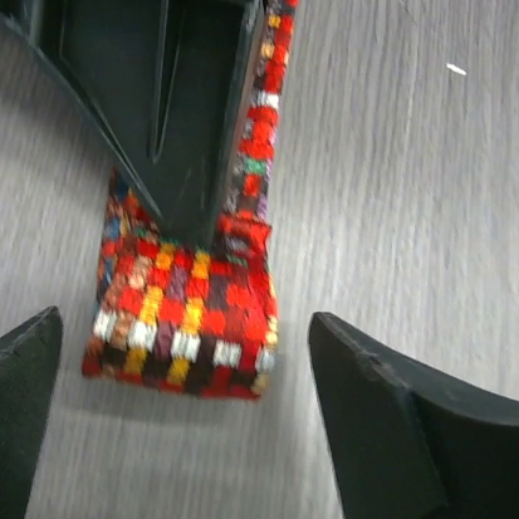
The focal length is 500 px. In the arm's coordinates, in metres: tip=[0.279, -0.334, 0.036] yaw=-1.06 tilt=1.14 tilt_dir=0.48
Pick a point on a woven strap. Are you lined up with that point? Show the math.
Woven strap: pixel (182, 316)
Going straight down, the gripper lands at: (191, 322)
Gap right in the image: about -0.004 m
Gap up in the image: about -0.001 m
Image right, in the arm's axes = (cos(yaw), sin(yaw)) = (cos(-1.06), sin(-1.06)) = (0.489, -0.872)
Image up, in the arm's axes = (-sin(yaw), cos(yaw)) = (0.872, 0.489)
Move = gap right * image right + gap up * image up = -0.004 * (0.489, -0.872) + (-0.001) * (0.872, 0.489) = (-0.003, 0.003) m
Target = tip + move = (0.279, -0.334) + (-0.003, 0.003) = (0.276, -0.331) m
Distance to move = sqrt((-0.003)^2 + 0.003^2) = 0.004 m
Lined up (within 0.02 m)? 0.004 < 0.02, so yes
